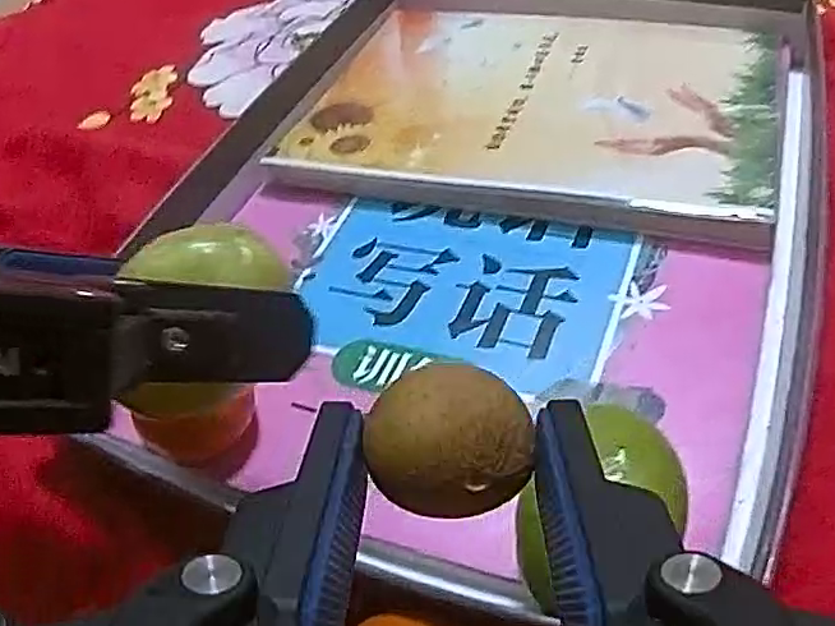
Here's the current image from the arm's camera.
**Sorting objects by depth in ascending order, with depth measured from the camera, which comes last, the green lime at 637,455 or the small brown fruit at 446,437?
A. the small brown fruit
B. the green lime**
B. the green lime

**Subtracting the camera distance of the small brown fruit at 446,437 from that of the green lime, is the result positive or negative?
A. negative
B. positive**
B. positive

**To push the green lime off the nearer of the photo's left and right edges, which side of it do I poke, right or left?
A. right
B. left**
B. left

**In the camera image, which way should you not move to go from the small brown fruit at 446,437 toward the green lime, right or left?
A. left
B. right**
A. left

